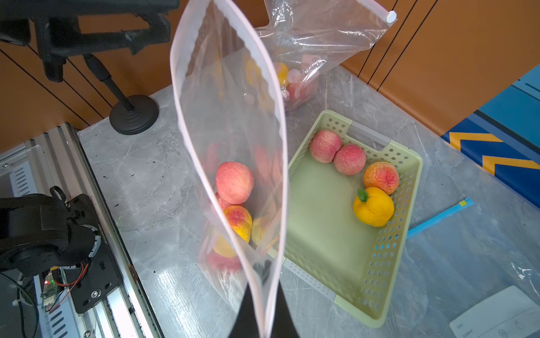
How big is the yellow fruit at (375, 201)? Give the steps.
Physical size ≈ 6.4 cm
Edge pixels: (367, 223), (380, 189)
Size in pixels = √((380 - 367)² + (223 - 189)²) = 36 px
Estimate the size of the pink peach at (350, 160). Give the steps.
Physical size ≈ 5.9 cm
Edge pixels: (339, 149), (360, 170)
Size in pixels = √((360 - 339)² + (170 - 149)²) = 30 px
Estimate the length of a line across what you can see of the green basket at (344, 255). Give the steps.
Physical size ≈ 29.7 cm
Edge pixels: (323, 295), (366, 127)
Size in pixels = √((366 - 323)² + (295 - 127)²) = 173 px
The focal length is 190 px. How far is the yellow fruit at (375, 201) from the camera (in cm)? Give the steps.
Distance = focal length · physical size / size in pixels = 190 · 6.4 / 36 = 33.8 cm
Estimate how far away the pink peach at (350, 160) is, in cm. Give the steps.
Distance = focal length · physical size / size in pixels = 190 · 5.9 / 30 = 37.4 cm
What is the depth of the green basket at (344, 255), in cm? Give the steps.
Distance = focal length · physical size / size in pixels = 190 · 29.7 / 173 = 32.6 cm
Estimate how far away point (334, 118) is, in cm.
40.3
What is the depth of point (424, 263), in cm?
35.6
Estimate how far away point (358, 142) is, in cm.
41.2
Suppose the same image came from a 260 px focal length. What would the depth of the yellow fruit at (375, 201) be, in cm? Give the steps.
Distance = focal length · physical size / size in pixels = 260 · 6.4 / 36 = 46.2 cm
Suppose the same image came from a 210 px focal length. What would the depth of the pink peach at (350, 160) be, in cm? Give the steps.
Distance = focal length · physical size / size in pixels = 210 · 5.9 / 30 = 41.3 cm
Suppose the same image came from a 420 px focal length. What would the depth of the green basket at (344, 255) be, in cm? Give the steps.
Distance = focal length · physical size / size in pixels = 420 · 29.7 / 173 = 72.1 cm
